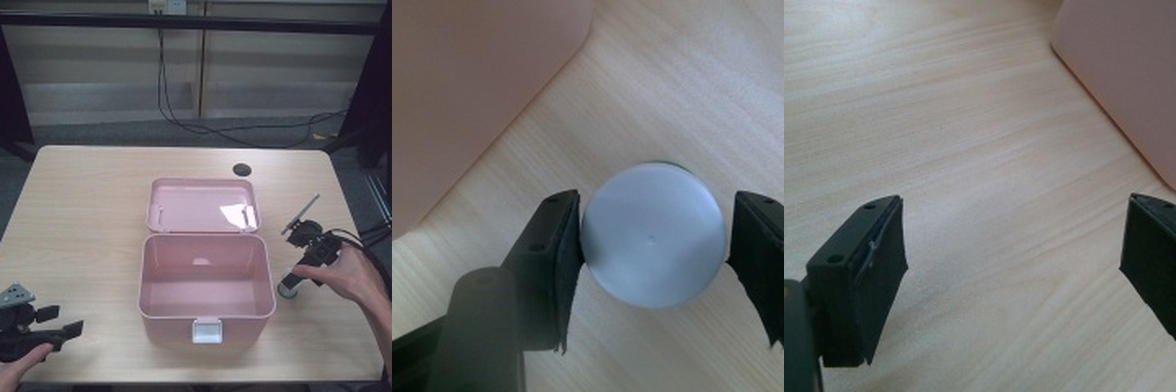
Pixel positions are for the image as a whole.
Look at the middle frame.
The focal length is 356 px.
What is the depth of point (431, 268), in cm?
17.0
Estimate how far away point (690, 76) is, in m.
0.144
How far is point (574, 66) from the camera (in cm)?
14.9
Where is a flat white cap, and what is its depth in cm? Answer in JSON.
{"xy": [654, 235], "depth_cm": 8.2}
